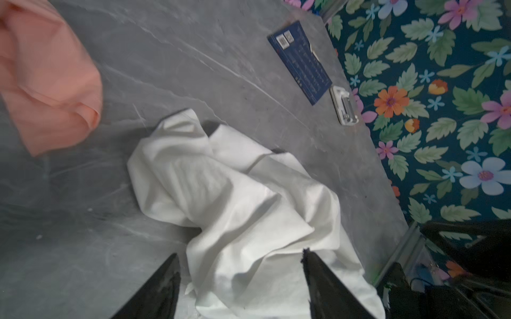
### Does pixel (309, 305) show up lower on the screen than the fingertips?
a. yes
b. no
a

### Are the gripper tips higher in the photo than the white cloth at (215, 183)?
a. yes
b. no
b

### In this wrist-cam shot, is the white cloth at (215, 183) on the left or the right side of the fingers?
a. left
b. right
a

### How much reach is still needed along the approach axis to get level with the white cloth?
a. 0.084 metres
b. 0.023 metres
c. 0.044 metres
a

